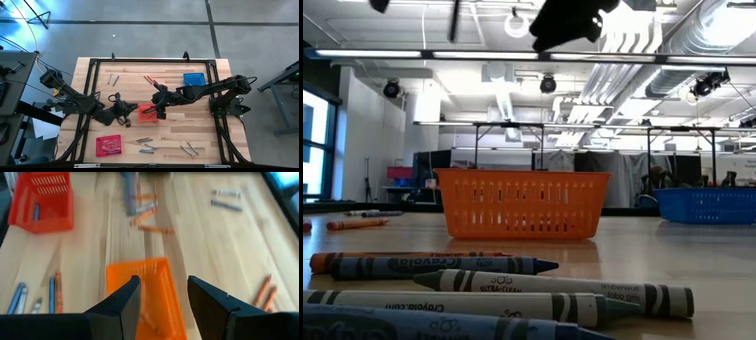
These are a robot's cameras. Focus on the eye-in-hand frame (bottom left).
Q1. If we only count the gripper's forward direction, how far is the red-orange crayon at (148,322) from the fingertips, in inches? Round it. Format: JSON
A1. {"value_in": 5}

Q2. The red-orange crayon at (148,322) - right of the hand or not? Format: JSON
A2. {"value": false}

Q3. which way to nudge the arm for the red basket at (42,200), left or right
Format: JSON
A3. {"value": "left"}

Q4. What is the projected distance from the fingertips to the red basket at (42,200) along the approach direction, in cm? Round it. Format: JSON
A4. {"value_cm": 32}

